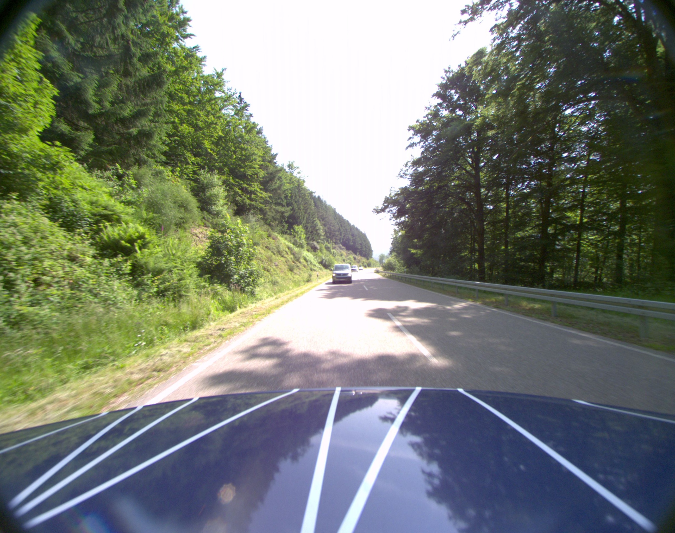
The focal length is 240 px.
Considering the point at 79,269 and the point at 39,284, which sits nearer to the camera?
the point at 39,284

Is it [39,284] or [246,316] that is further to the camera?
[246,316]

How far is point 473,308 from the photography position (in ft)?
29.8

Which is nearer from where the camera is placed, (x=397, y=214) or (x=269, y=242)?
(x=397, y=214)

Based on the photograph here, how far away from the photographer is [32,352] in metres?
4.21

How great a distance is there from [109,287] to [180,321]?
2.05 meters

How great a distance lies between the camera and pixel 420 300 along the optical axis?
36.6ft

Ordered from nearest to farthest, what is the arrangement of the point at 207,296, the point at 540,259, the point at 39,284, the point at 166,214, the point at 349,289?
the point at 39,284
the point at 207,296
the point at 166,214
the point at 349,289
the point at 540,259

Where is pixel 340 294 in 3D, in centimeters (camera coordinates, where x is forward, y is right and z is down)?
(1463, 12, 155)

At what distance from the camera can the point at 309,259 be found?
160ft

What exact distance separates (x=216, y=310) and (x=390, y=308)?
6.69m

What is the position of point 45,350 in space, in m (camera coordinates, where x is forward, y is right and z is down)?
(4.45, -5.51, 1.52)

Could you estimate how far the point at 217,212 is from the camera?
22342 mm

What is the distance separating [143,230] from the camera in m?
9.31

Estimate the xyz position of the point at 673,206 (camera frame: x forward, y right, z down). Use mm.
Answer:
(10852, 15341, -2866)

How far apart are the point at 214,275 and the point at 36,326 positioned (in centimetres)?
783

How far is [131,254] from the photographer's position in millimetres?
7845

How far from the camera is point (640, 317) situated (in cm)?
463

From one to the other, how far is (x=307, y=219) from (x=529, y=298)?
210 feet

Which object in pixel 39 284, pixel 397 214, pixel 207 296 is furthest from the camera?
pixel 397 214

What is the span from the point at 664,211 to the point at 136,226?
23714mm

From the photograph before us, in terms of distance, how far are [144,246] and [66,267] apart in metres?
2.10

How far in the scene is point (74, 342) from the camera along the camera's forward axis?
456cm
